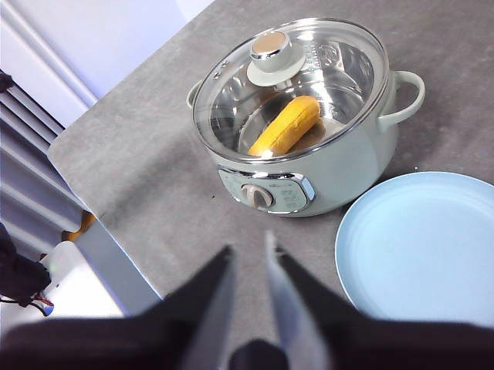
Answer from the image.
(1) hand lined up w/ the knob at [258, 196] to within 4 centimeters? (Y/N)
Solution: N.
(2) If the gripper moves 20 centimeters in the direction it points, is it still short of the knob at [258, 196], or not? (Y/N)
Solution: Y.
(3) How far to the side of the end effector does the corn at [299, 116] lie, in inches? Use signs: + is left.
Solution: -2.4
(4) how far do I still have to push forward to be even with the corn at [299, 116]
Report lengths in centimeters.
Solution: 33.9
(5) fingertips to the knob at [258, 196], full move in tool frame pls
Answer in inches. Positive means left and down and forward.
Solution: [-0.3, 3.4, 9.9]
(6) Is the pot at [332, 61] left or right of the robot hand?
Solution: right
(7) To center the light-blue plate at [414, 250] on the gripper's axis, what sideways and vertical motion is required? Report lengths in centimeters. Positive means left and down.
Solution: [-17.8, 13.6]
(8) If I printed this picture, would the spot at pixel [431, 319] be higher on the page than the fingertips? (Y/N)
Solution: N.
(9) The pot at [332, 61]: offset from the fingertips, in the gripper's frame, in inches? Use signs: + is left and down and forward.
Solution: [-4.2, -2.2, 15.1]
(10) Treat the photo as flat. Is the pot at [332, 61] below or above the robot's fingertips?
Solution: Above.
